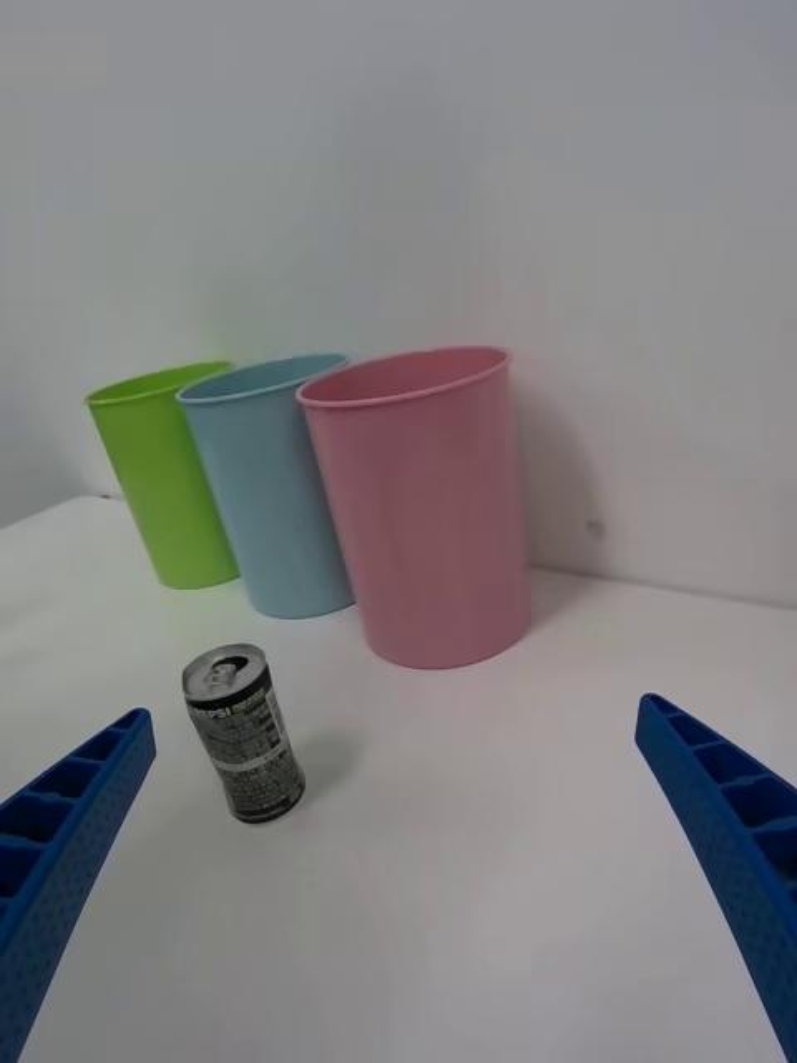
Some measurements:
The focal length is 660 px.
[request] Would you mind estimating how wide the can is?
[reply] 4.9 cm
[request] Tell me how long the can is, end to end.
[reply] 11.2 cm
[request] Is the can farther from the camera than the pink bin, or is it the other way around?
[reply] the pink bin
